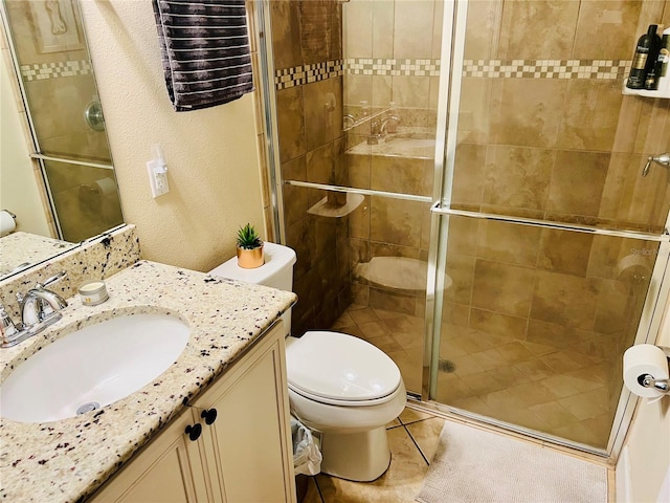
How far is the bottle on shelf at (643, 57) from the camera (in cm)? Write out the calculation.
Edges: (654, 24), (636, 89)
Real size ~ 25.7 cm
Size in the image = sqrt((654 - 636)**2 + (89 - 24)**2) = 67 px
Focal length ~ 490 px
Depth = focal length * real size / size in the image = 490 * 25.7 / 67 = 188.0 cm
